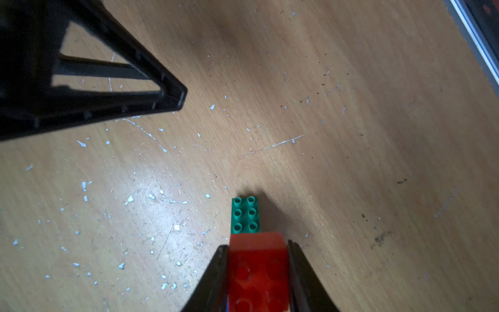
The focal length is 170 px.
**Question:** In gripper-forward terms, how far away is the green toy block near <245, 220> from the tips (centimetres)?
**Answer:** 7.9 centimetres

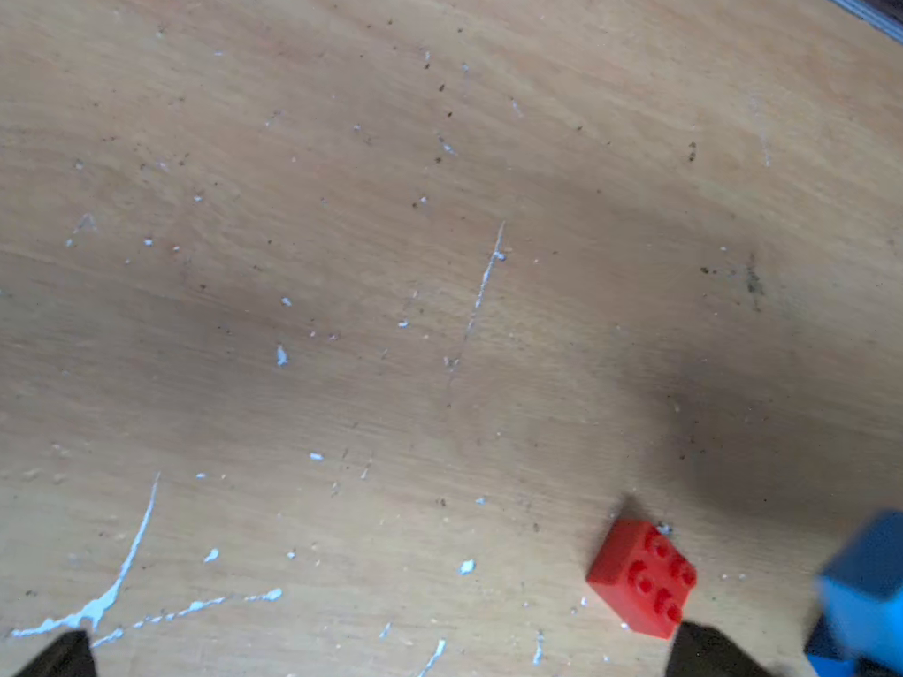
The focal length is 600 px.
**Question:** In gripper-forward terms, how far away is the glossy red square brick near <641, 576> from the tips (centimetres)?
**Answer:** 11.0 centimetres

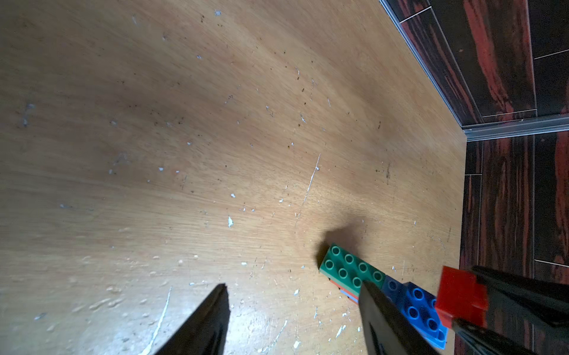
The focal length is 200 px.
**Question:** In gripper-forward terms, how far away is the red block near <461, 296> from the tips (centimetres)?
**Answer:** 3.2 centimetres

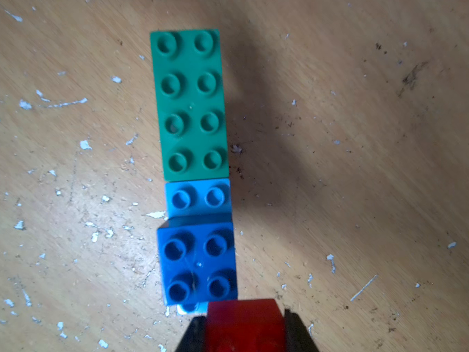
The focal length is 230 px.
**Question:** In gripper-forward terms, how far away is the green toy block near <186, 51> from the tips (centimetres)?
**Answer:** 6.0 centimetres

